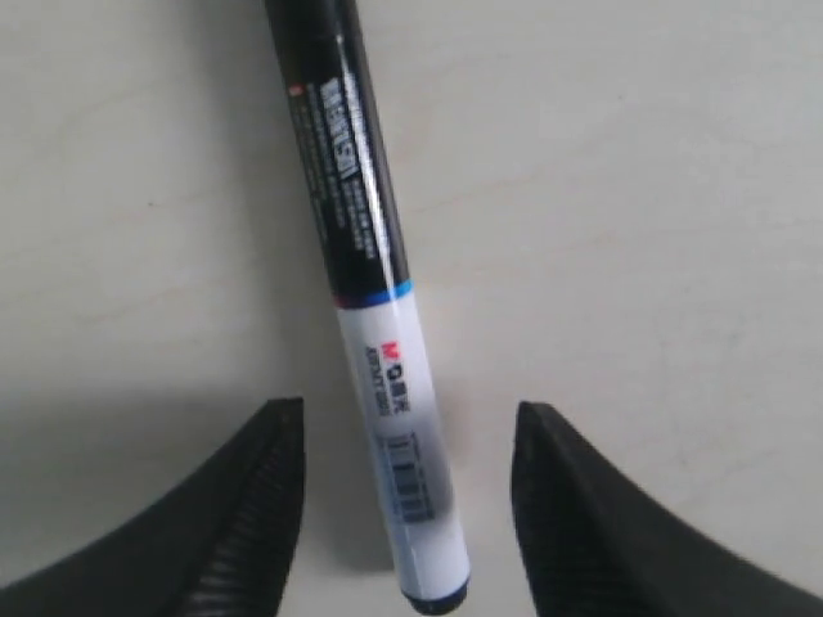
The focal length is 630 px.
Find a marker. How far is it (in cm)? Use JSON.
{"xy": [318, 39], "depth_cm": 10.1}
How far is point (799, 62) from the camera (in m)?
0.115
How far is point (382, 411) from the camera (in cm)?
11.8
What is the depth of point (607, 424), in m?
0.133
